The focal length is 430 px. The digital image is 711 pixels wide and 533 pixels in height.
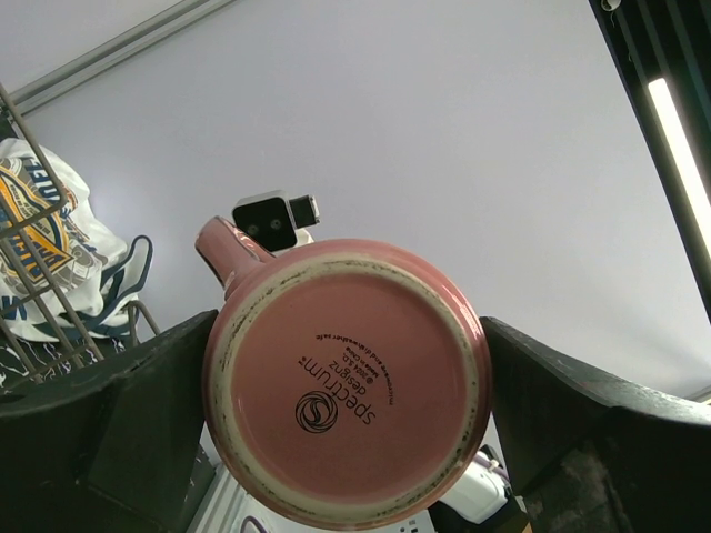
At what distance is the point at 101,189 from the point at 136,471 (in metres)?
0.807

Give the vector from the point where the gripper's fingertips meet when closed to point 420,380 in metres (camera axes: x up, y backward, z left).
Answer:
(-0.012, 0.025, -0.020)

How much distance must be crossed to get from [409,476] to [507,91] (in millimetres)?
751

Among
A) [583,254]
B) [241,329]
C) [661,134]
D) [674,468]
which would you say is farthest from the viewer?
[661,134]

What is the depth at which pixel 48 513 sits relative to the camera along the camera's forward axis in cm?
6.8

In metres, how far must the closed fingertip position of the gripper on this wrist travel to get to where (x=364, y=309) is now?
0.028

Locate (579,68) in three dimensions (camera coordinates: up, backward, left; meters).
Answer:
(0.343, -0.727, -0.377)

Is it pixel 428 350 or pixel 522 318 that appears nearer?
pixel 428 350

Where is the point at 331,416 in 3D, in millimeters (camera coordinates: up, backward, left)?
(-42, -124, 7)

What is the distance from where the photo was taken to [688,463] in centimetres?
5.6

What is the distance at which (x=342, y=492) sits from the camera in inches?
4.87

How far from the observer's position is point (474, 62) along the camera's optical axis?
728 millimetres

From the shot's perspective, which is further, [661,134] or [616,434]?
[661,134]

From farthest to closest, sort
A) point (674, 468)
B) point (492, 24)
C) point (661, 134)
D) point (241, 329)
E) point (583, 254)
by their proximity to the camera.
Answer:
point (661, 134)
point (583, 254)
point (492, 24)
point (241, 329)
point (674, 468)

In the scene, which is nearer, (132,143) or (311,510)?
(311,510)

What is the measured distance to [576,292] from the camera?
2.588 feet

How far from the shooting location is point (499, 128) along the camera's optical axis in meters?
0.744

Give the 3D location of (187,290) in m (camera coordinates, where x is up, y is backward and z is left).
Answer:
(-0.036, -0.791, 0.311)

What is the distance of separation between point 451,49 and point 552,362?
0.748m

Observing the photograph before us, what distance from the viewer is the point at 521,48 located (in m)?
0.723

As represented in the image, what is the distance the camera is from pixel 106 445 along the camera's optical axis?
0.079 metres

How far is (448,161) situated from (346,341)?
27.00 inches

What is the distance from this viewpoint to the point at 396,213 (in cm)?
77.0

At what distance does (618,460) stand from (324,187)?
723 mm

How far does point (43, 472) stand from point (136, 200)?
0.799 meters

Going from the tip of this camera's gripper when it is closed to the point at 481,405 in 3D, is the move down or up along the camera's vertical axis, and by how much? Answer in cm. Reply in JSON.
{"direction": "down", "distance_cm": 2.0}

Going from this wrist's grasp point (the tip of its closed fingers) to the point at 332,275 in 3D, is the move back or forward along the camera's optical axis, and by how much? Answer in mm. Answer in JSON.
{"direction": "back", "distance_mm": 29}
